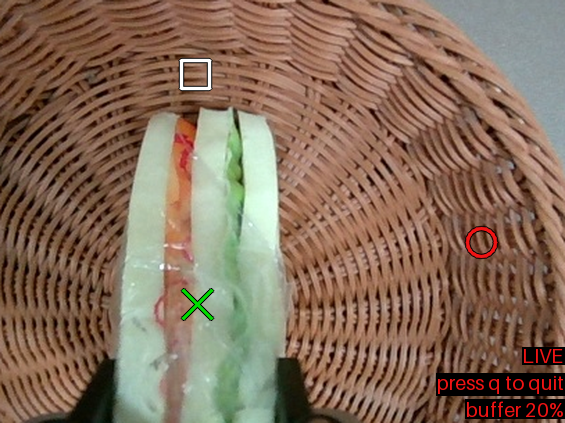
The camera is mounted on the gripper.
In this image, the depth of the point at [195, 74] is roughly 21.3 centimetres.
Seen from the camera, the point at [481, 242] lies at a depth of 21.4 centimetres.
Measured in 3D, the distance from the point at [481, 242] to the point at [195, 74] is 13.2 centimetres.
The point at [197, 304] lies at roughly 15.9 centimetres from the camera.
